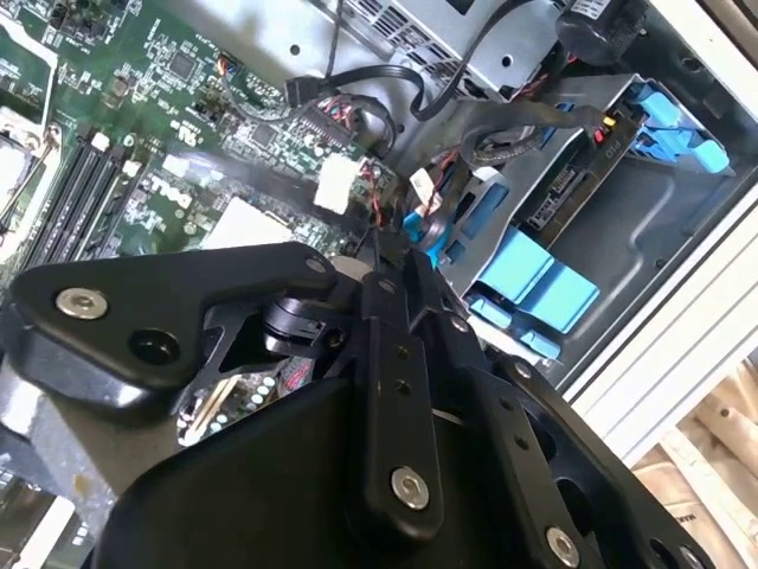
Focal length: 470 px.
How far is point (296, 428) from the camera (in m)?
0.074
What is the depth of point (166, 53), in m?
0.270
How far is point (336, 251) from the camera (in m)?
0.328
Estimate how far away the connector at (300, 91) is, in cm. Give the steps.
Physical span ~ 2.0 cm
Opposite edges: (286, 91), (320, 91)
Apparent span = 320 - 286 = 34 px
Distance from the camera = focal length * physical span / apparent span = 470 * 2.0 / 34 = 27.6 cm
